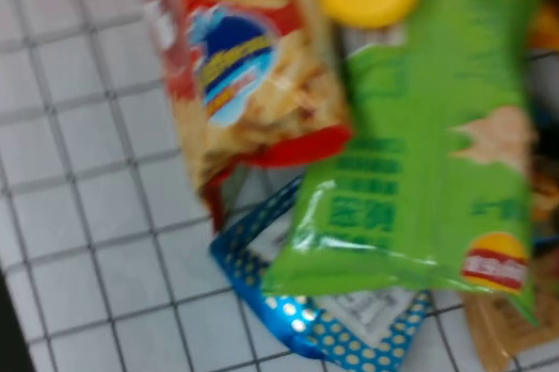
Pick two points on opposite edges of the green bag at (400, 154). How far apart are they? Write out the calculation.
True size ≈ 13.2 cm
Opposite edges: (397, 285), (404, 24)
Apparent size = √((404 − 397)² + (285 − 24)²) = 261 px
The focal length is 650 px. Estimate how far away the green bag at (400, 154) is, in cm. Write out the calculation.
Depth = focal length × true size / apparent size = 650 × 13.2 / 261 = 32.9 cm
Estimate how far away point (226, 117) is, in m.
0.30
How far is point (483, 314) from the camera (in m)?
0.41
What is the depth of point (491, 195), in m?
0.30
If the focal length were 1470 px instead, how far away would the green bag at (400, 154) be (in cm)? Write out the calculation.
Depth = focal length × true size / apparent size = 1470 × 13.2 / 261 = 74.3 cm
